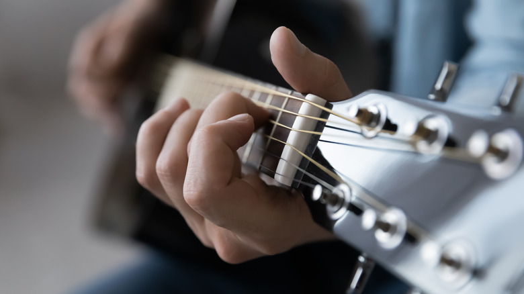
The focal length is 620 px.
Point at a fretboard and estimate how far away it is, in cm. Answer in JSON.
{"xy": [249, 88], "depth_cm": 35.0}
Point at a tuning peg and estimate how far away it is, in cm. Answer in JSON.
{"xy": [450, 261], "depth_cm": 23.1}
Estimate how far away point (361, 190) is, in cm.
26.6
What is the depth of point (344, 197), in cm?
27.4
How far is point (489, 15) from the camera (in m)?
0.417
